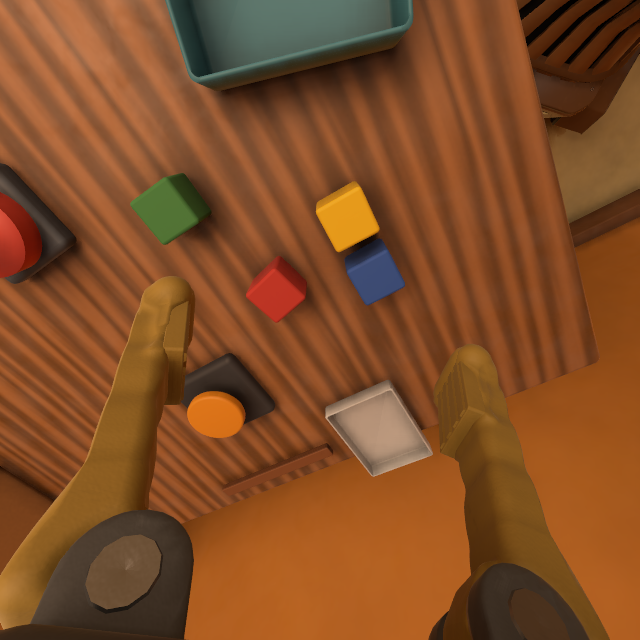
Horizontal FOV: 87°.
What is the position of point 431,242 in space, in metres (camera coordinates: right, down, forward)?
(0.131, -0.091, 0.393)

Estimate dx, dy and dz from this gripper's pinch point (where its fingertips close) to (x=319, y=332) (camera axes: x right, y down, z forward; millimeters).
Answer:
(-2, 8, 318)

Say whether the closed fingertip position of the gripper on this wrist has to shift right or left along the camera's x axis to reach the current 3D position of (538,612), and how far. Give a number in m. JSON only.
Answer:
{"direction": "right", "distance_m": 0.034}

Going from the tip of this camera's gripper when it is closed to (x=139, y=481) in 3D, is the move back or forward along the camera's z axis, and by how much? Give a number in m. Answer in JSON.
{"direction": "back", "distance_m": 0.075}

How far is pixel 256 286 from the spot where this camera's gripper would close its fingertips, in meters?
0.248

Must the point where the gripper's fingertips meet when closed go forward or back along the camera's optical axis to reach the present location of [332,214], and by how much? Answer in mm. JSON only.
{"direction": "forward", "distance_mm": 194}

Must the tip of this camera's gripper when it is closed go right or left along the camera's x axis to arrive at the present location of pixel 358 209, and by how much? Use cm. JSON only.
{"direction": "right", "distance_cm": 3.6}

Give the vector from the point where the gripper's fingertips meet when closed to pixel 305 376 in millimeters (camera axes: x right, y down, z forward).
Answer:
(-23, 74, 354)

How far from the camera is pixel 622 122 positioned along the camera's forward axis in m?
0.977

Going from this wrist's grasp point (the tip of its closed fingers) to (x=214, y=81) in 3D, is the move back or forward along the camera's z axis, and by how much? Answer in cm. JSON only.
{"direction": "forward", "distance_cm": 14.2}

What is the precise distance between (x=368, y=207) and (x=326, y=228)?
0.046m

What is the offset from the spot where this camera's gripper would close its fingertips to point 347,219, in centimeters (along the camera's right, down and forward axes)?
(2.6, -10.8, 19.6)

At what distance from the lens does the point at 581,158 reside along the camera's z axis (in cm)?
102.3

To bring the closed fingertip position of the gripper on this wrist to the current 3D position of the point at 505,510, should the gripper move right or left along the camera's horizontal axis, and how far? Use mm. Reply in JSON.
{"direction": "right", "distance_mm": 40}

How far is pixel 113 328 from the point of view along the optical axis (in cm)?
45.2

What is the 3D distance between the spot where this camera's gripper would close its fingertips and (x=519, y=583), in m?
0.092

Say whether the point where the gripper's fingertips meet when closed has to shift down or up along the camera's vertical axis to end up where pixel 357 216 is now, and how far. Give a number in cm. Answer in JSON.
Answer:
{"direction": "up", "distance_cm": 11.1}

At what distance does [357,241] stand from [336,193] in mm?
56

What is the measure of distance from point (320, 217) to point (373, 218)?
0.173ft

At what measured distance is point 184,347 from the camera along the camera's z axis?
0.094 metres
